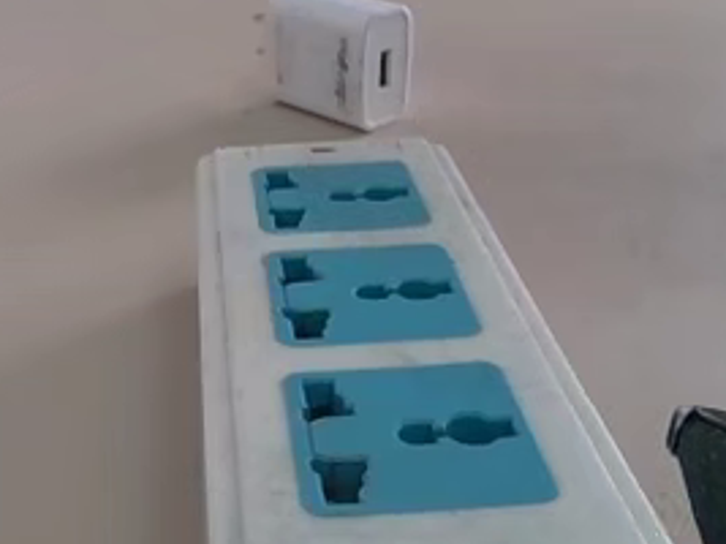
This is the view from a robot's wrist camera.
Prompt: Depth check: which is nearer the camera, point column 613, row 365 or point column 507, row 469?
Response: point column 507, row 469

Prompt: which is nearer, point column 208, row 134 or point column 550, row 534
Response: point column 550, row 534

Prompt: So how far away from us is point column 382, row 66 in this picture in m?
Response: 0.347

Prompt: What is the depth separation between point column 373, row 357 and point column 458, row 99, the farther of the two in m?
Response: 0.206

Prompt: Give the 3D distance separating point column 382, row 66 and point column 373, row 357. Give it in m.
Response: 0.192

